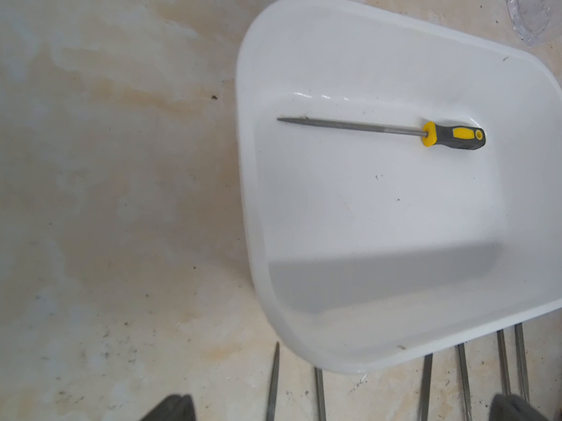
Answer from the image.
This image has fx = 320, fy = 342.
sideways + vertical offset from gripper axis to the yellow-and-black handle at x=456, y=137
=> 9.9cm to the right; 2.9cm up.
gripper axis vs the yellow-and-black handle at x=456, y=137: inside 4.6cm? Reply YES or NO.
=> NO.
